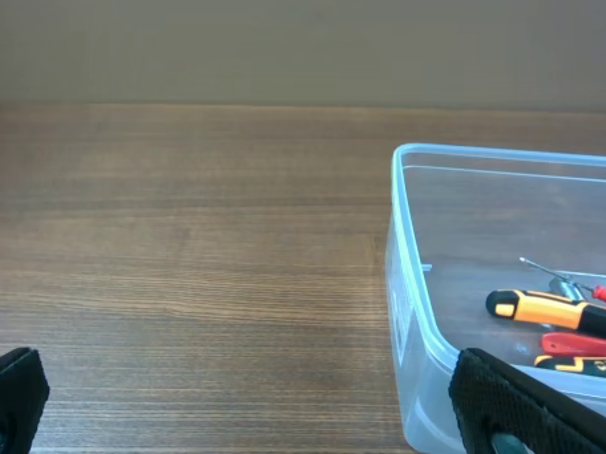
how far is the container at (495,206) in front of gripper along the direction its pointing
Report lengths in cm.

Around 23.2 centimeters.

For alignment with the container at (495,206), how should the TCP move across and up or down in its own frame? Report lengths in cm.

Right: 18.8 centimeters, then down: 6.7 centimeters.

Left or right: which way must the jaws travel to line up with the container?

Right.

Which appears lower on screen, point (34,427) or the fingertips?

Point (34,427).

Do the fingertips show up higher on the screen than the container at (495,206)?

No.

